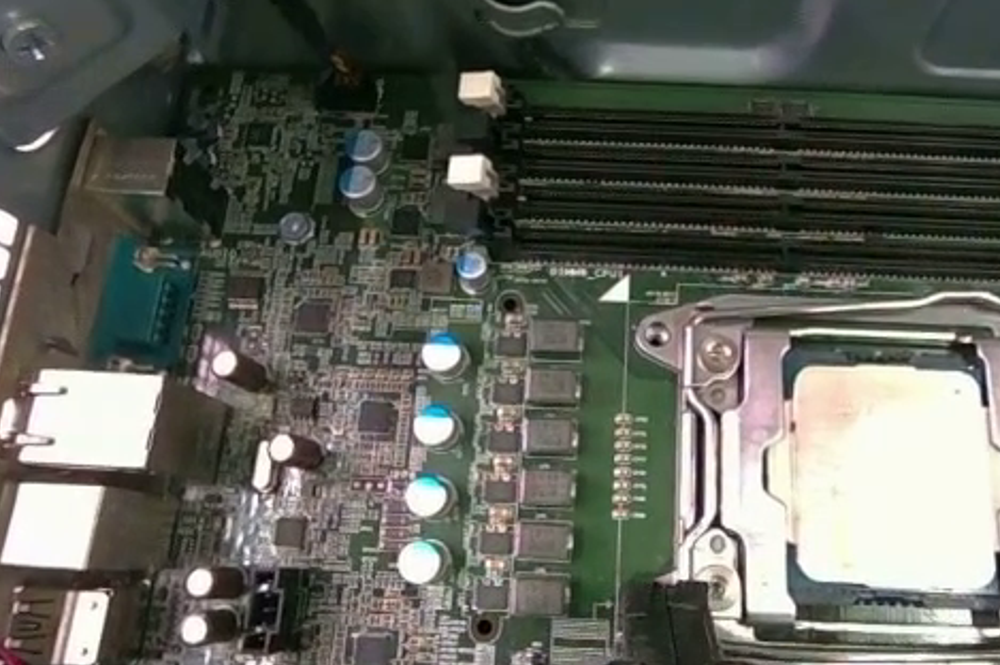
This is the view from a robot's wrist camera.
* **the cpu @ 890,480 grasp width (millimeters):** 45
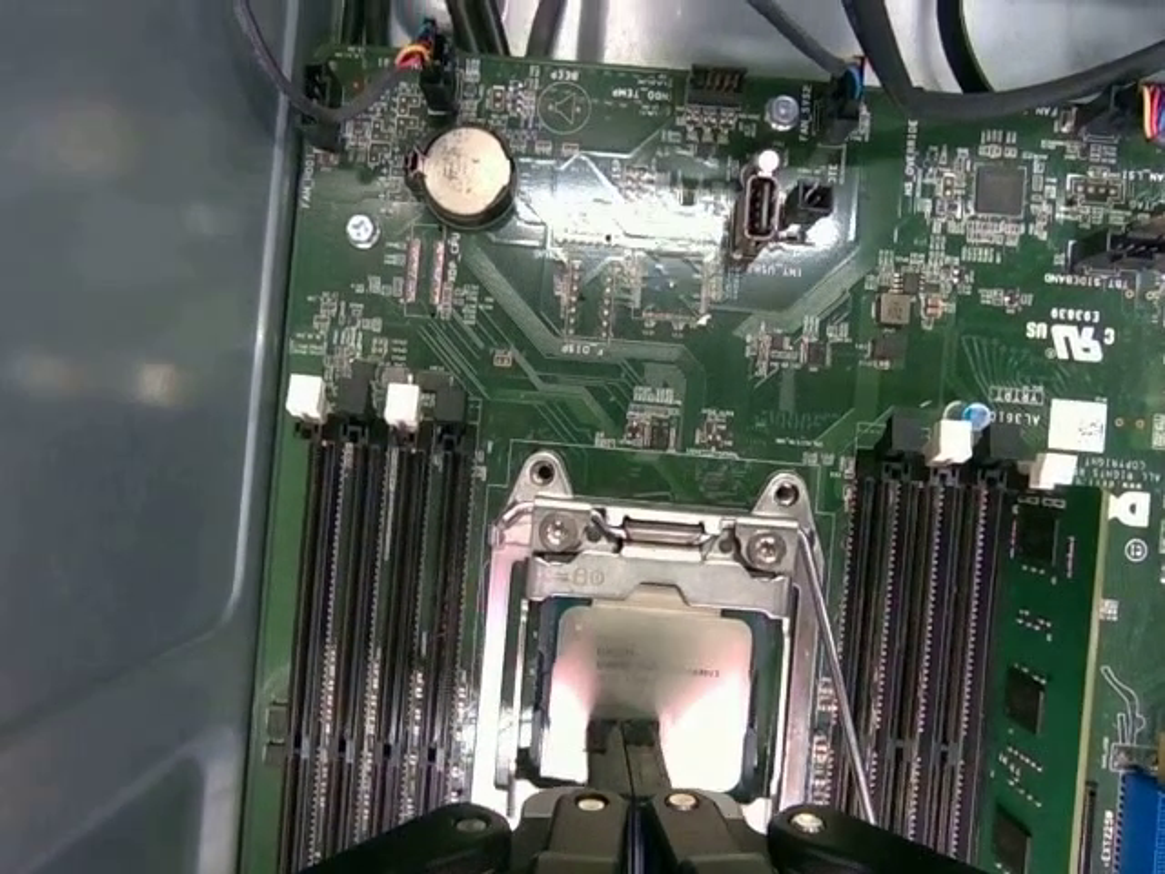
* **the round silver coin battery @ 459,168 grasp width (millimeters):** 24
